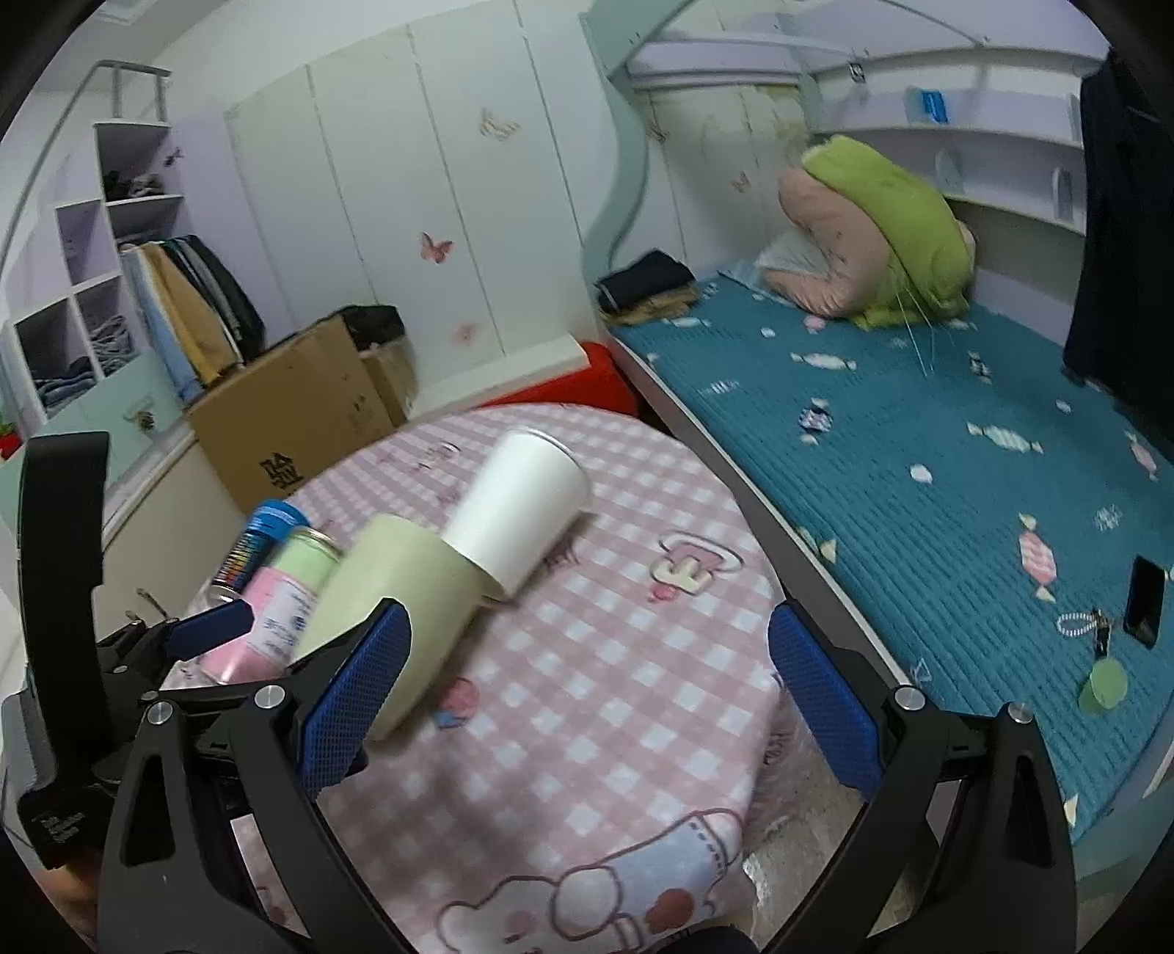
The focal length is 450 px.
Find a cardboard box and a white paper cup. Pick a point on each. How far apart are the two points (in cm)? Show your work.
Cardboard box: at (291, 415), depth ≈ 93.3 cm
White paper cup: at (532, 488), depth ≈ 26.0 cm
Offset in the image plane ≈ 70.7 cm
Depth offset = 93.3 − 26.0 = 67.3 cm
Distance = √(offset in the image plane² + depth offset²) = √(70.7² + 67.3²) = 97.6 cm
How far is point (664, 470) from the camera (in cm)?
32.8
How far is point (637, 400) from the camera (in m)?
1.49
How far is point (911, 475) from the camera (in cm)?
60.2
